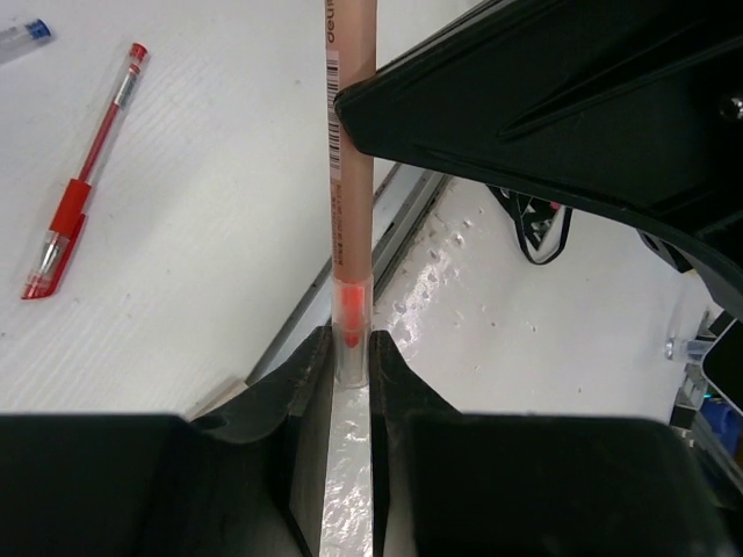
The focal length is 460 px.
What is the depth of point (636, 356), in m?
0.572
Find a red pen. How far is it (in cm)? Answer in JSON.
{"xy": [67, 221], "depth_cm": 22.9}
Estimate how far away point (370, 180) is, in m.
0.112
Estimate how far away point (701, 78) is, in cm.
9.0
